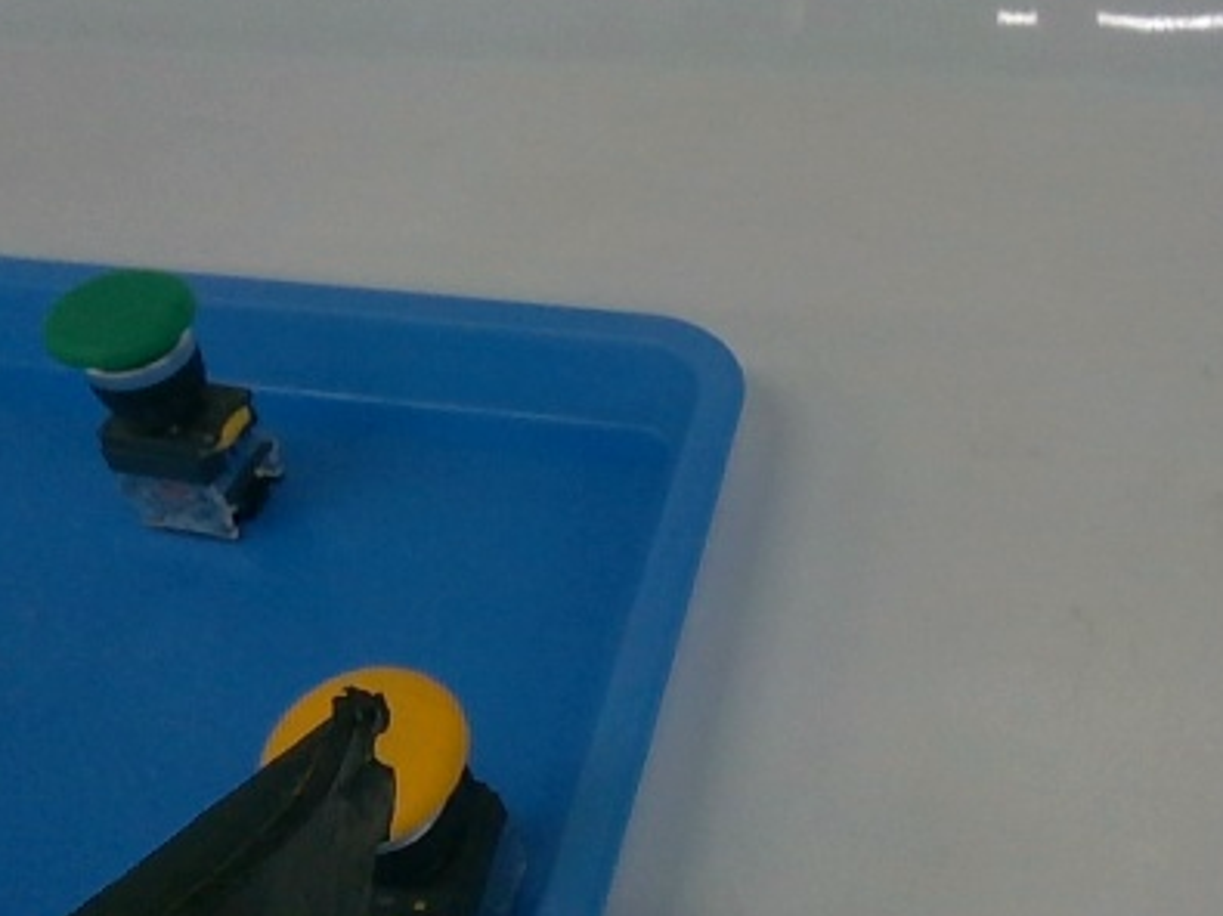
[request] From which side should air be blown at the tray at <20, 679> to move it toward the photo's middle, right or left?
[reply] left
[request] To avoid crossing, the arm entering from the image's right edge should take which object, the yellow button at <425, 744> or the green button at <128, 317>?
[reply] the yellow button
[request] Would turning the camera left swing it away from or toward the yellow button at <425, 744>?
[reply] toward
